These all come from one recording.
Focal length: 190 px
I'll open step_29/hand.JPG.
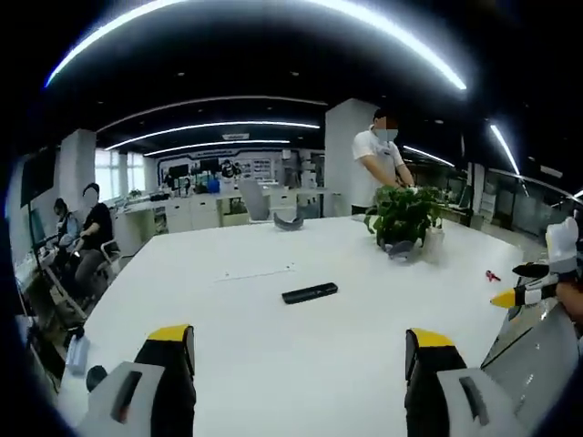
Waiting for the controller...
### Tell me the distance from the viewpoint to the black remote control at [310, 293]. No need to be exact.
48 centimetres

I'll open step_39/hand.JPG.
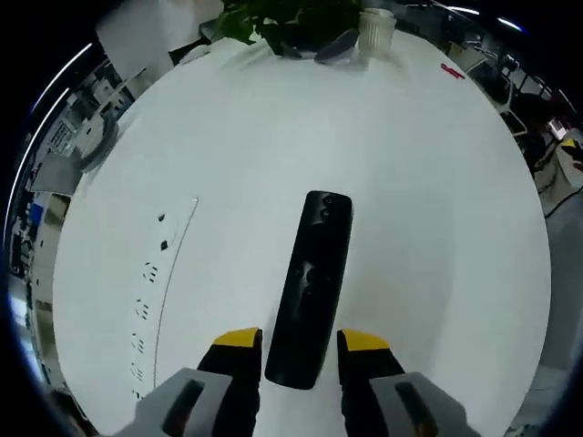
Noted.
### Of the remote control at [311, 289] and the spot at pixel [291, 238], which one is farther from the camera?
the spot at pixel [291, 238]

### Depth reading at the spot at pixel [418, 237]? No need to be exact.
15 centimetres

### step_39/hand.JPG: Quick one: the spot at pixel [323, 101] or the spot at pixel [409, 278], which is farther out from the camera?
the spot at pixel [323, 101]

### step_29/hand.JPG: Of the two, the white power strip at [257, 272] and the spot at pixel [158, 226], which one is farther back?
the spot at pixel [158, 226]

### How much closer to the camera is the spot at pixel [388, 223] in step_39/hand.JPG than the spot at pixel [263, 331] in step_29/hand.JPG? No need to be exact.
20 centimetres

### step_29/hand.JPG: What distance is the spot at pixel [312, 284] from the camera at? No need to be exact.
53 centimetres

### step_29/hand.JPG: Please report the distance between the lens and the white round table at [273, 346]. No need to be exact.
32 centimetres

